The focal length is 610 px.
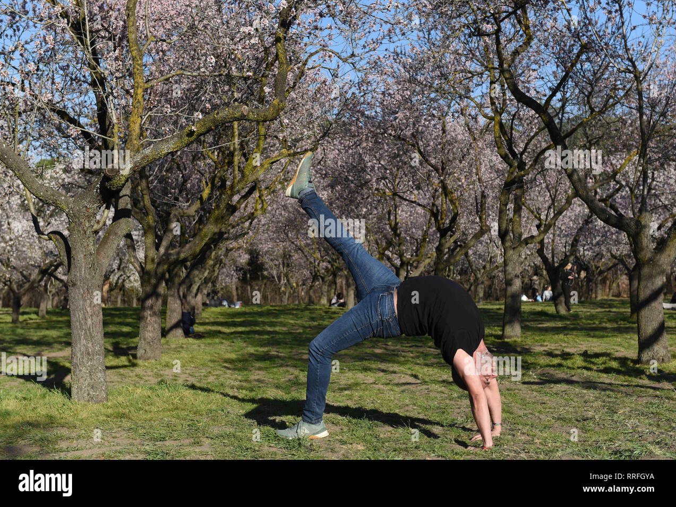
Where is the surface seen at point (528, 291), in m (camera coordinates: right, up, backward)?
(16.47, -3.30, -52.57)

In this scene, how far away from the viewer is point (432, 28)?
15702 millimetres

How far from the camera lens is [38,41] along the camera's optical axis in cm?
1007

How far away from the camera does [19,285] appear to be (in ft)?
143

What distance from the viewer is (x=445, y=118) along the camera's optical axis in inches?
766

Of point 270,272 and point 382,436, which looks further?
point 270,272

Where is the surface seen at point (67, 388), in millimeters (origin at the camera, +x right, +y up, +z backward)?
(-4052, -2024, -9091)

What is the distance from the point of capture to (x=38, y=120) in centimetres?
1248

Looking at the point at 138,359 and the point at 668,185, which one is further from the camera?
the point at 668,185

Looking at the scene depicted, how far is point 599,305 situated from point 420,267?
1274 centimetres

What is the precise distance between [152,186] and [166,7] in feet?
14.9

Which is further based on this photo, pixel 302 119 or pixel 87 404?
pixel 302 119

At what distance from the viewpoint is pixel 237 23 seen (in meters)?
13.4

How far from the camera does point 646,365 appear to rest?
1059 centimetres

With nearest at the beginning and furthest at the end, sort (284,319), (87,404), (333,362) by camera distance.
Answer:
(87,404), (333,362), (284,319)

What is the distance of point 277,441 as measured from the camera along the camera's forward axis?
19.0 feet

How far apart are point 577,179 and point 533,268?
129 ft

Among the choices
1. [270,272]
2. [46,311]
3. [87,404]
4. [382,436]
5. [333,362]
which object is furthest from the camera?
[270,272]

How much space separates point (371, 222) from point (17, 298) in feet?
52.7

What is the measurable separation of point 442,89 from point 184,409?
34.1 feet

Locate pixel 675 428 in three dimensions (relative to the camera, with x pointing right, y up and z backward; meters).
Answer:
(3.44, -1.78, -6.20)

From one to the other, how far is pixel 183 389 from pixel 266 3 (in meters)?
8.17

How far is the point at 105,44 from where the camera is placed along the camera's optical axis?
38.4ft
